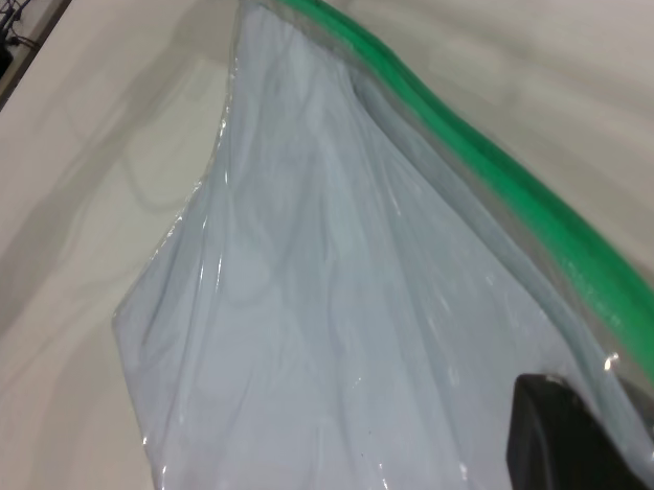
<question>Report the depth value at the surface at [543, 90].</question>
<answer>242 millimetres.</answer>
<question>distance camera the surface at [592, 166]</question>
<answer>216 millimetres.</answer>
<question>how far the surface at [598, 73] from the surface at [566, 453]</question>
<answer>174 millimetres.</answer>
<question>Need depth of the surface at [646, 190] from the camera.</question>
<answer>202 millimetres.</answer>
